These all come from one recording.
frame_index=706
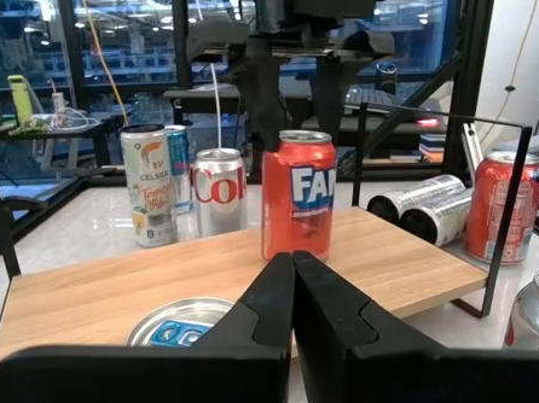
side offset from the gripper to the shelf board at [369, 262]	10.4 centimeters right
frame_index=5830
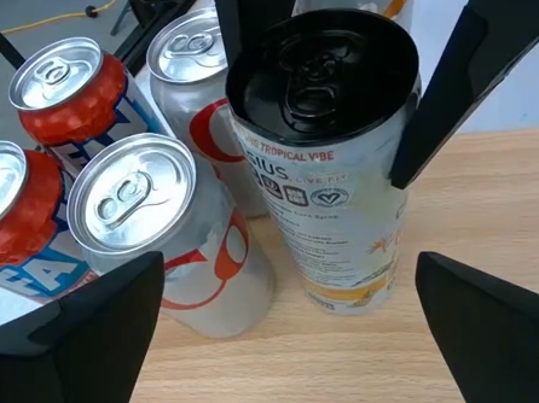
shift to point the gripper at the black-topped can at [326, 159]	1.0 centimeters right, 3.0 centimeters up
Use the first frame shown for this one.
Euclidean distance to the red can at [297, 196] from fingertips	23.0 centimeters
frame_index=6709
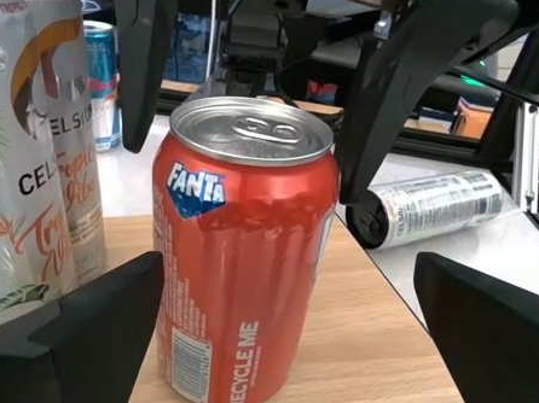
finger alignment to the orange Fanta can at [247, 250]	1.1 centimeters left, 0.3 centimeters up
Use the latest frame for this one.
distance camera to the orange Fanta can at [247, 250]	11.2 centimeters
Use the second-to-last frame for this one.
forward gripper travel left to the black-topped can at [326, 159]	0.5 centimeters
